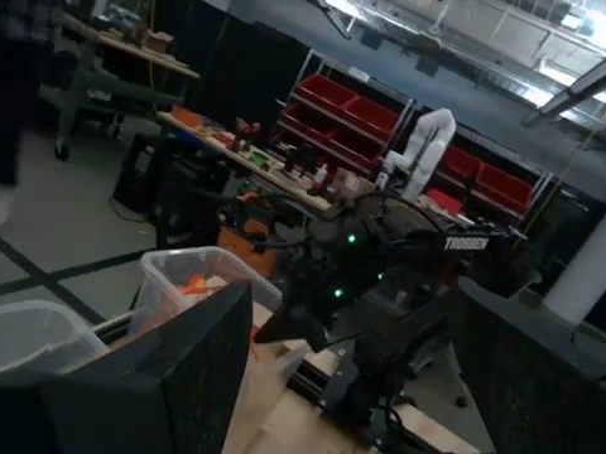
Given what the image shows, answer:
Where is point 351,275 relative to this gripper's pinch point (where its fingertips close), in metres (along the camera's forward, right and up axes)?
(0.414, 0.048, -0.042)

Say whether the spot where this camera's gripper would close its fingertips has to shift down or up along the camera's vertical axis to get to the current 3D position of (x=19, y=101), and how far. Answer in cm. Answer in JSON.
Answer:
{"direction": "up", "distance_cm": 62.3}

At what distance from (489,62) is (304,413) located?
437.1 centimetres

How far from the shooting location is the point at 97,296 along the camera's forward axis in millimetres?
2066

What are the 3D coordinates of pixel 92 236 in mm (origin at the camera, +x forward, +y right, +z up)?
(2525, -1274, -58)

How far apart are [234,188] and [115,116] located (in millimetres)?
1562

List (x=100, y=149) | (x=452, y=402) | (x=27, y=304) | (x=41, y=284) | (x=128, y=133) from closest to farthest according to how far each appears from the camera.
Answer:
(x=27, y=304), (x=41, y=284), (x=452, y=402), (x=100, y=149), (x=128, y=133)

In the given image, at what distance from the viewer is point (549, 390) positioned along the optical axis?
0.065 metres

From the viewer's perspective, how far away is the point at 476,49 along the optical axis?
4.052m

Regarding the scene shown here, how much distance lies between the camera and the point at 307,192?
3168mm

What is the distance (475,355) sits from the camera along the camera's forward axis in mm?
89

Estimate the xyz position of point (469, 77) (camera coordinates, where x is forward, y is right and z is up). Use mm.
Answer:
(4745, 1961, 1765)

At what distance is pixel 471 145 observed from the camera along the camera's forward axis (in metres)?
4.814

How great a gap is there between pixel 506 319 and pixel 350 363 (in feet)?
2.427

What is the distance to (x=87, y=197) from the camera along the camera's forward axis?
2.937 meters

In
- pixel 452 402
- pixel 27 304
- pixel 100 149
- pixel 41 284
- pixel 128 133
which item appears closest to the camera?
pixel 27 304

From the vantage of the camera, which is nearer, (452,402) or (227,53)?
(452,402)

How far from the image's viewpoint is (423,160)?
8.483ft

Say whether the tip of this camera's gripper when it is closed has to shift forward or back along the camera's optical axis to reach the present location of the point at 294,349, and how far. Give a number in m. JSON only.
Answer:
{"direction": "forward", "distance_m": 0.444}

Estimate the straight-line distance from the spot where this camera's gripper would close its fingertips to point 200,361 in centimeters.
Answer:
5.0

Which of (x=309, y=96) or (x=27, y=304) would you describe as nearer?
(x=27, y=304)

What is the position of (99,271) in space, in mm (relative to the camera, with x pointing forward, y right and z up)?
(2256, -1106, -244)

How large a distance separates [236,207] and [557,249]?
165.88 inches

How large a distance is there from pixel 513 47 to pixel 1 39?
393.7 centimetres

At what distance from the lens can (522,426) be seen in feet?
0.240

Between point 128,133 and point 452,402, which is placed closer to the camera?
point 452,402

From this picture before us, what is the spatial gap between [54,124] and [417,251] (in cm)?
397.4
